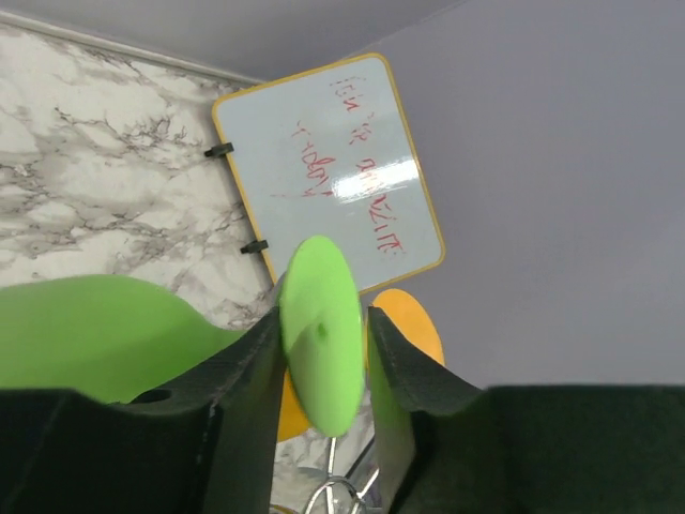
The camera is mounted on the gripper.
Distance of the spot at (135,26) from the lens? (Unit: millimeters) Answer in a sentence. -> The depth is 505 millimetres.
Does the spot at (174,107) or the spot at (437,292) sit farther from the camera? Tell me briefly. -> The spot at (437,292), by depth.
Please report the distance between the lens and the spot at (88,199). (Unit: millimeters) Tell me briefly. -> Roughly 444 millimetres.
How far back from the lens is the spot at (609,109)? (Unit: millimeters) Tell me briefly. -> About 622 millimetres from the camera.
Estimate how far from the lens the spot at (498,230) is. (Unit: millimeters) Answer in a sentence. -> The camera is 740 millimetres from the spot at (498,230).
How far off is the spot at (181,95) from whoever took this picture? (Unit: millimeters) Answer in a sentence. -> I'd say 591 millimetres.
